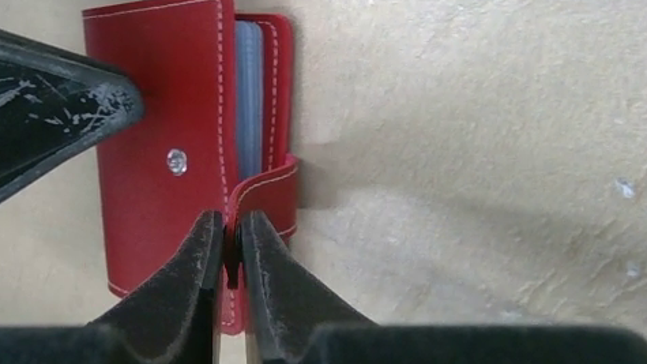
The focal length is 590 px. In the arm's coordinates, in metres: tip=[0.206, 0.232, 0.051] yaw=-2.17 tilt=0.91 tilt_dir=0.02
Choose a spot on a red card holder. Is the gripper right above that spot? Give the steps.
Red card holder: at (165, 38)
Spot straight below the gripper: (301, 194)
Gap right in the image ≈ -0.044 m
Gap up in the image ≈ 0.045 m
Image right, in the arm's axes = (cos(yaw), sin(yaw)) = (cos(-2.17), sin(-2.17)) = (-0.564, -0.826)
Image up, in the arm's axes = (-sin(yaw), cos(yaw)) = (0.826, -0.564)
Move = gap right × image right + gap up × image up = -0.044 × (-0.564, -0.826) + 0.045 × (0.826, -0.564) = (0.062, 0.011) m
New position = tip + move = (0.206, 0.232) + (0.062, 0.011) = (0.268, 0.243) m
Distance to move = √(0.062² + 0.011²) = 0.063 m
Lined up (within 0.02 m)? 0.063 ≥ 0.02, so no
